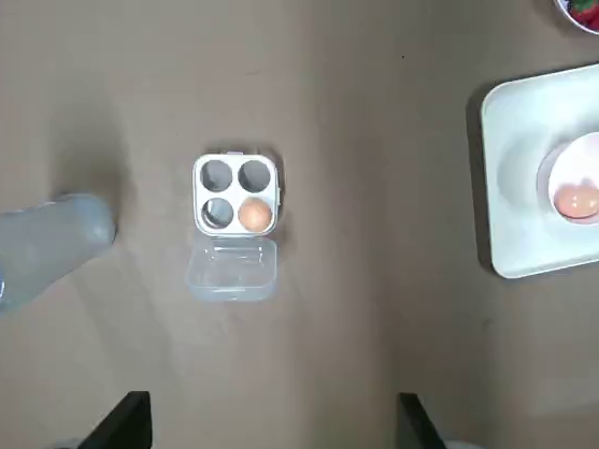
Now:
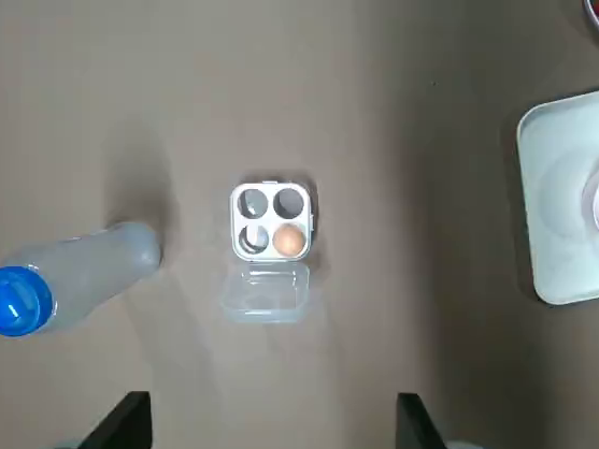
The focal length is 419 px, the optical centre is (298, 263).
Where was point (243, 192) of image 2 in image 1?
[206, 164]
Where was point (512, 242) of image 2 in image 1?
[472, 218]
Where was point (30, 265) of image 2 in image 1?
out of view
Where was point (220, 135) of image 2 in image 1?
[180, 102]
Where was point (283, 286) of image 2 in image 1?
[249, 262]
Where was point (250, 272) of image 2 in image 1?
[214, 248]
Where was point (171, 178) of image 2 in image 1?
[126, 147]
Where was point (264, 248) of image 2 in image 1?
[228, 223]
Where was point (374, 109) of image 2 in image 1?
[343, 79]
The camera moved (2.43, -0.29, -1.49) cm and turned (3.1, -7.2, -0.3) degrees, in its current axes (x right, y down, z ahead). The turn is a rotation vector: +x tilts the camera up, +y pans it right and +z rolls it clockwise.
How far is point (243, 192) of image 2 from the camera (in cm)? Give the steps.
In image 1: (206, 164)
Lens distortion: small
With the camera's turn undone = (206, 164) rotated by (-3.1, 7.2, 0.3) degrees = (261, 189)
Disparity in x = 261 − 243 = 18 px
Pixels from centre = 261 − 298 = -37 px
Depth = (focal length × move right − pixels from centre × move ahead) ÷ disparity = (419 × 2.43 − (-37) × (-1.49)) ÷ 18 = (1018.17 − 55.13) ÷ 18 = 963.04 ÷ 18 = 53.5 cm
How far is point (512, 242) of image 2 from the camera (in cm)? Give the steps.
In image 1: (472, 218)
Lens distortion: small
With the camera's turn undone = (472, 218) rotated by (-3.1, 7.2, 0.3) degrees = (537, 240)
Disparity in x = 537 − 512 = 25 px
Pixels from centre = 537 − 298 = 239 px
Depth = (focal length × move right − pixels from centre × move ahead) ÷ disparity = (419 × 2.43 − 239 × (-1.49)) ÷ 25 = (1018.17 − (-356.11)) ÷ 25 = 1374.28 ÷ 25 = 55.0 cm
